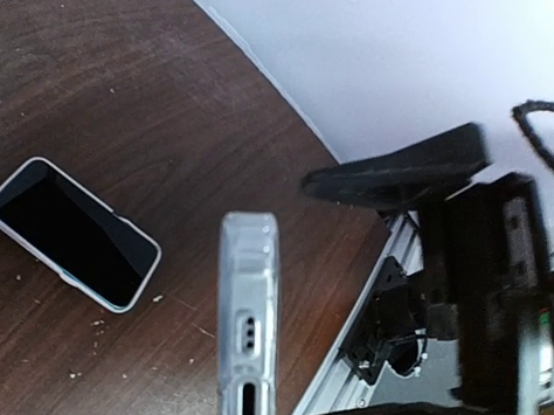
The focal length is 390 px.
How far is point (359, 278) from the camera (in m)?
0.513
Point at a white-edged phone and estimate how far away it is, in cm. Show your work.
Position in the image: (248, 248)
Edges: (219, 360), (276, 360)
Size in the image = 276 - 219 = 57 px
Real size ≈ 1.0 cm
Distance from the camera = focal length * real size / size in the image = 390 * 1.0 / 57 = 6.8 cm
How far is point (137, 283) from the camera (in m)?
0.331
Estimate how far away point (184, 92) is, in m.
0.458
